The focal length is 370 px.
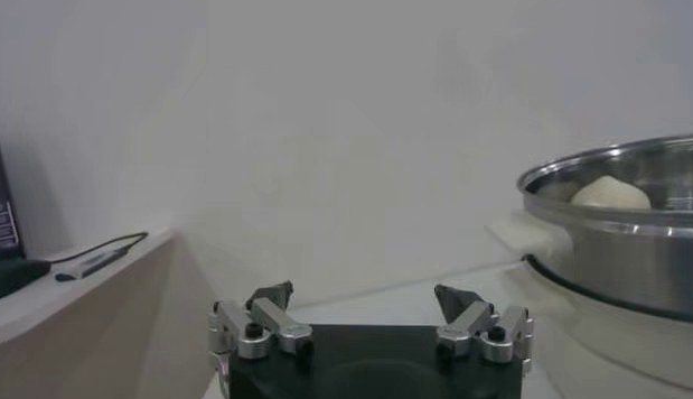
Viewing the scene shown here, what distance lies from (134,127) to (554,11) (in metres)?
0.738

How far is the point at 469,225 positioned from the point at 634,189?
0.296 metres

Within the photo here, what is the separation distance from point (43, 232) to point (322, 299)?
53.7cm

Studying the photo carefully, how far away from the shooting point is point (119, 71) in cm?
62.9

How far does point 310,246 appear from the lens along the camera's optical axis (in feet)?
2.239

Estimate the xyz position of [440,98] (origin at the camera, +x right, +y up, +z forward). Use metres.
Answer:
(0.161, 0.173, 0.627)

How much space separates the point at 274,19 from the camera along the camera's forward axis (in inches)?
23.93

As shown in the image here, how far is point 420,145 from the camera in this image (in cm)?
64.3

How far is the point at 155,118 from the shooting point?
64.3 cm

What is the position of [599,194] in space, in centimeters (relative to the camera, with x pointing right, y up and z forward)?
(27.4, 0.5, 39.2)

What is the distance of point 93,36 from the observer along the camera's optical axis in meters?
0.619

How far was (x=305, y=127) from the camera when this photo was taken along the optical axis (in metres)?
0.641

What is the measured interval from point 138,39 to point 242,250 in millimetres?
401

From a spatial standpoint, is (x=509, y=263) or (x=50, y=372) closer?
(x=509, y=263)

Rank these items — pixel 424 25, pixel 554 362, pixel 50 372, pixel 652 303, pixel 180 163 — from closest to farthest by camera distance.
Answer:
pixel 652 303 → pixel 554 362 → pixel 424 25 → pixel 180 163 → pixel 50 372

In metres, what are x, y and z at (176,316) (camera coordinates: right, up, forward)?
(-0.331, -0.227, 0.716)

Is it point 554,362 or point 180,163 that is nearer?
point 554,362

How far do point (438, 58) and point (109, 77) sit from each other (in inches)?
22.15

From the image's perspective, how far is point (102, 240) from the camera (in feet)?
2.247

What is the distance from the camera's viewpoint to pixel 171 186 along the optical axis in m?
0.665

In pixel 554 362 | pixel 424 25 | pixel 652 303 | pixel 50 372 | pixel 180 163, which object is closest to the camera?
pixel 652 303

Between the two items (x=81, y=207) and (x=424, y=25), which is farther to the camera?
(x=81, y=207)

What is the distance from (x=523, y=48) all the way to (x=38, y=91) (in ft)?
2.730
